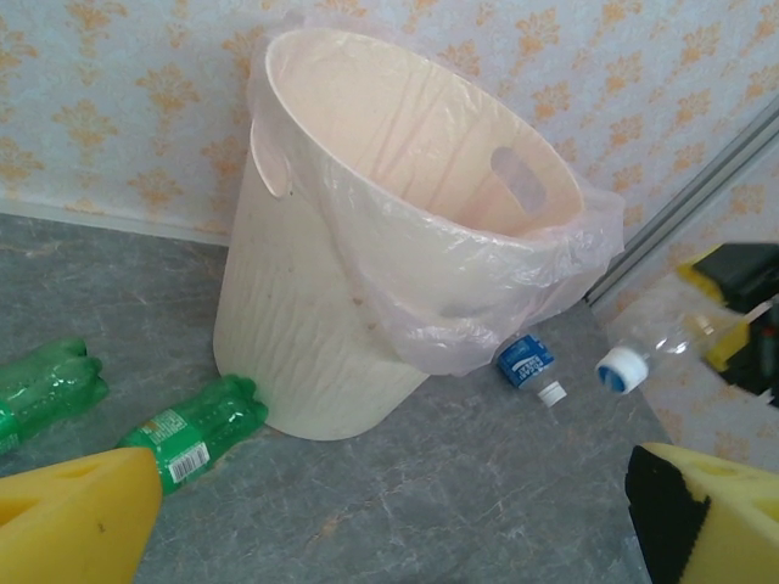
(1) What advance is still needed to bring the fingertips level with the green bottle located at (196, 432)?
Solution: Roughly 21.6 cm
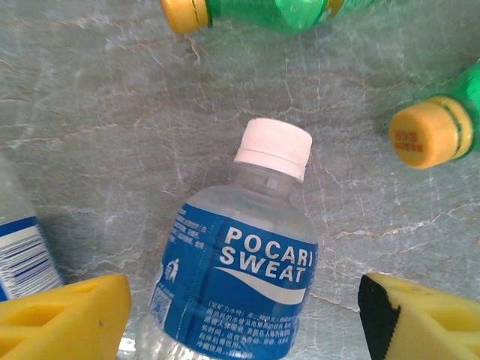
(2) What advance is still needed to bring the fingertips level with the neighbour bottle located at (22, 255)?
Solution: Roughly 2.2 cm
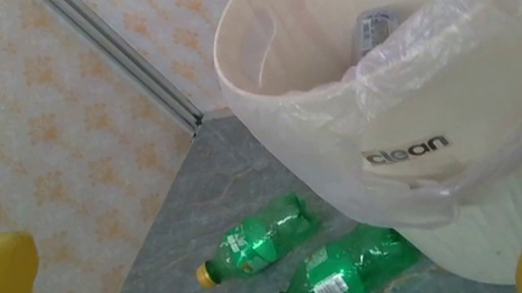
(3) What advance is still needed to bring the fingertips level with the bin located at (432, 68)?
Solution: Roughly 12.0 cm
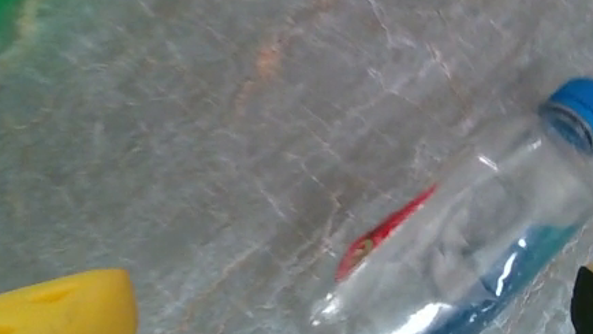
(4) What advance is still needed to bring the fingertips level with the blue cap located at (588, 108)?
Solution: Roughly 13.5 cm
